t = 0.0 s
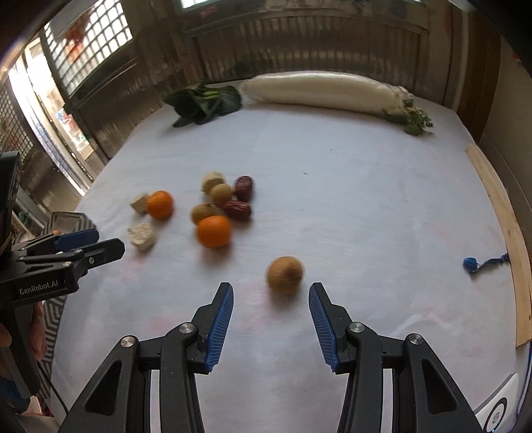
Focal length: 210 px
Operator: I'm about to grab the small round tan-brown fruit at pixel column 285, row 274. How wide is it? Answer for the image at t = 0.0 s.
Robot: 2.5 centimetres.
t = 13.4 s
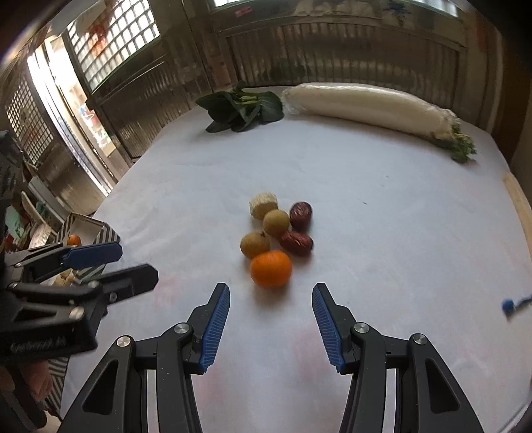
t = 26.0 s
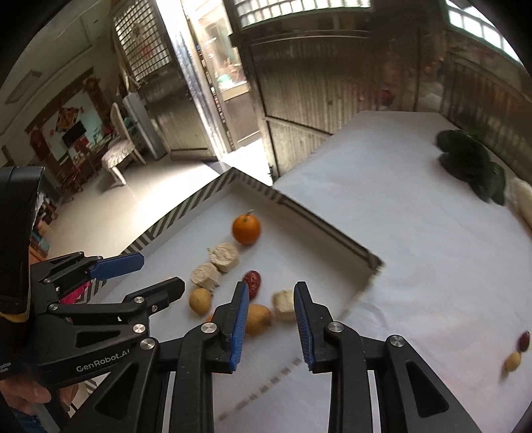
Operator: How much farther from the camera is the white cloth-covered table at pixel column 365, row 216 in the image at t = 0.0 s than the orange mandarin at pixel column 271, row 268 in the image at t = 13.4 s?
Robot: 3.1 centimetres.
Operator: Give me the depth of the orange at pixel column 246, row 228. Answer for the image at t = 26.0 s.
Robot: 21.0 centimetres.
